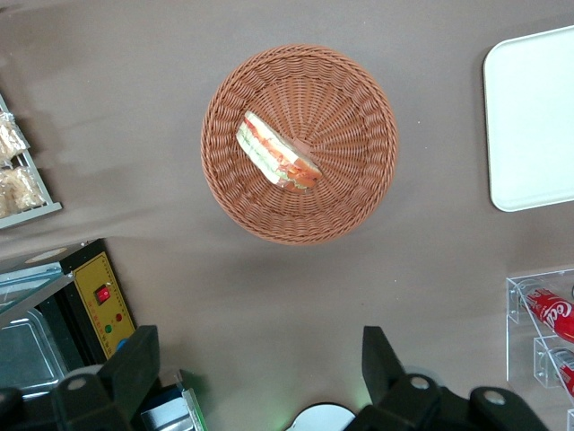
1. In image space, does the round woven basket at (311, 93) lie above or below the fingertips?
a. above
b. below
a
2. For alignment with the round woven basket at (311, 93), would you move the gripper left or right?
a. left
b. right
b
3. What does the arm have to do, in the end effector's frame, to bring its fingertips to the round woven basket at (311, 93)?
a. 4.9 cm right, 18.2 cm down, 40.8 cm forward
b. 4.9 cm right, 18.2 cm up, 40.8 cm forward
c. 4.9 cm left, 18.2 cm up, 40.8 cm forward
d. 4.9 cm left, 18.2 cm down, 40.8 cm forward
b
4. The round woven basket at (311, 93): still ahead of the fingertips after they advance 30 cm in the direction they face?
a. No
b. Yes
b
